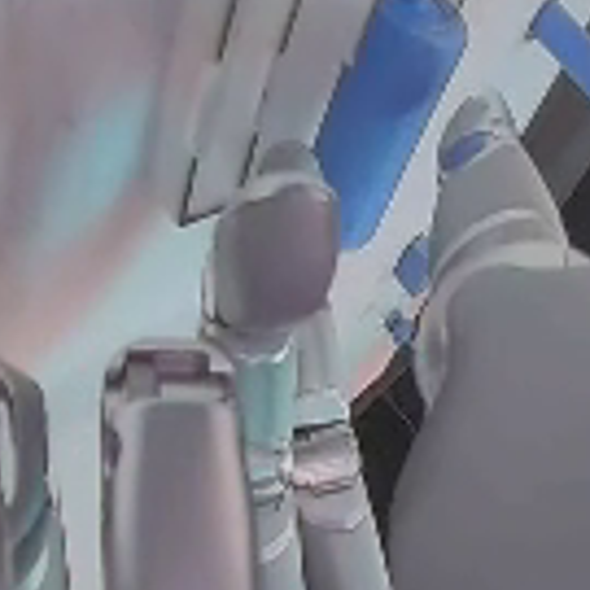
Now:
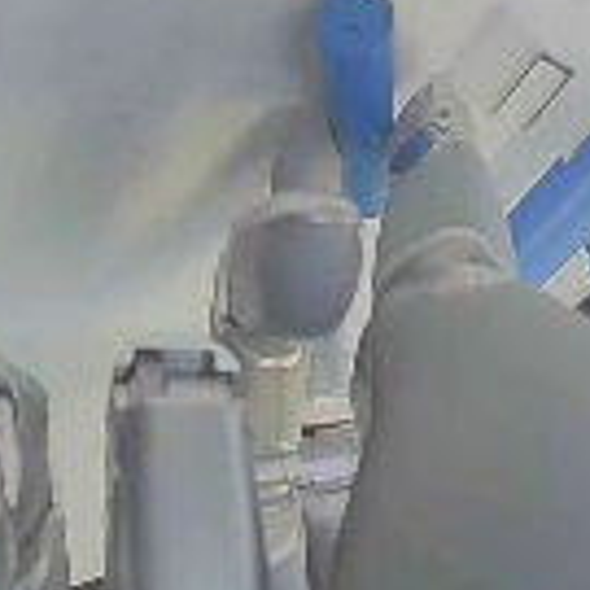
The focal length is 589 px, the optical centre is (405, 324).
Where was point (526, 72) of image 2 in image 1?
out of view
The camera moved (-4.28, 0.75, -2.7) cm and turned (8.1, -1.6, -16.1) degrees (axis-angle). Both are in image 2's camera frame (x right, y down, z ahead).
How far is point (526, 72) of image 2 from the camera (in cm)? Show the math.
Match in image 1: out of view, so can't triangulate
Depth: about 13.4 cm
